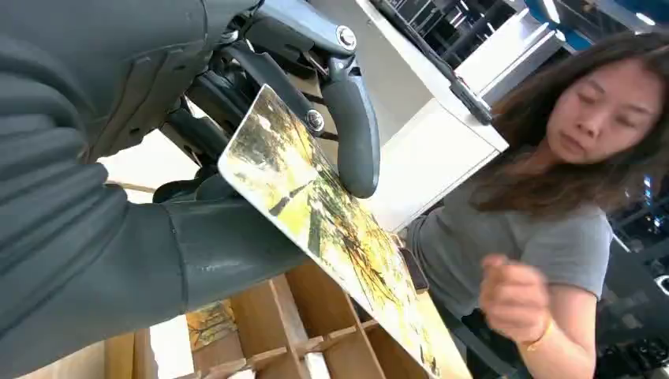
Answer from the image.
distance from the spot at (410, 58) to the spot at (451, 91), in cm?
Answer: 6.3 cm
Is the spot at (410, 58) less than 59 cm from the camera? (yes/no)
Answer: Yes
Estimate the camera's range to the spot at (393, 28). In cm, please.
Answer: 44.0 cm
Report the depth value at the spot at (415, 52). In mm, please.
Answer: 414 mm
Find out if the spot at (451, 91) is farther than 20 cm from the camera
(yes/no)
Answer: Yes
